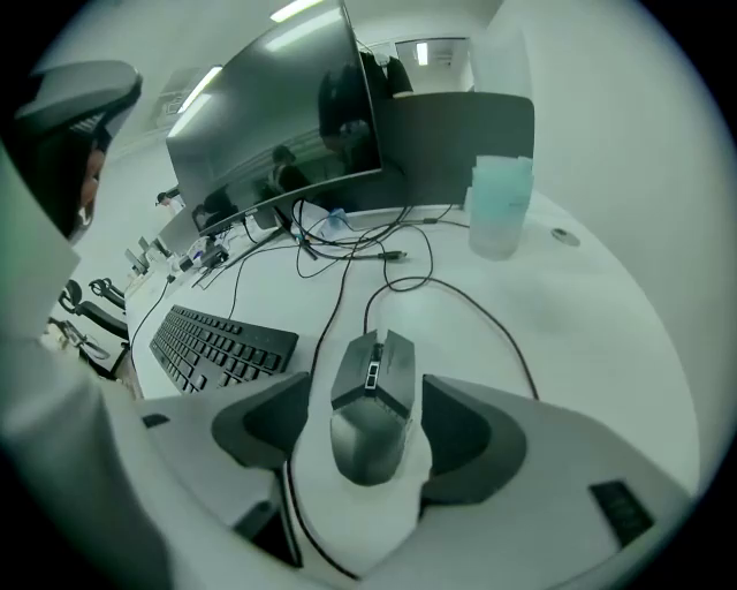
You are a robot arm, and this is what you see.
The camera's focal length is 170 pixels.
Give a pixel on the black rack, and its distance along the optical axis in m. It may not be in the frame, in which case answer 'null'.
null
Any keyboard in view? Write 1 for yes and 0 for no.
1
